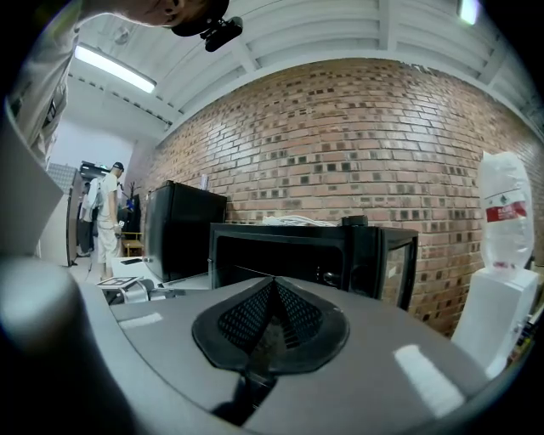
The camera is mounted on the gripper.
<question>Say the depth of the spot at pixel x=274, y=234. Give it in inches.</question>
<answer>10.1 in</answer>
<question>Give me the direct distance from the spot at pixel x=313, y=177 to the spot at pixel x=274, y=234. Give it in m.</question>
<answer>0.484 m</answer>
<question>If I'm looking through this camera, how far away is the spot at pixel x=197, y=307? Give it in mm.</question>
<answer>56 mm</answer>
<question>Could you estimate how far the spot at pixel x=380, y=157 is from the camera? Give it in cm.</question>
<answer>49.3 cm</answer>
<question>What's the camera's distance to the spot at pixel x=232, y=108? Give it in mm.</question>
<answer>973 mm</answer>
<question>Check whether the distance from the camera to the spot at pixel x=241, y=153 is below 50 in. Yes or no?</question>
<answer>yes</answer>
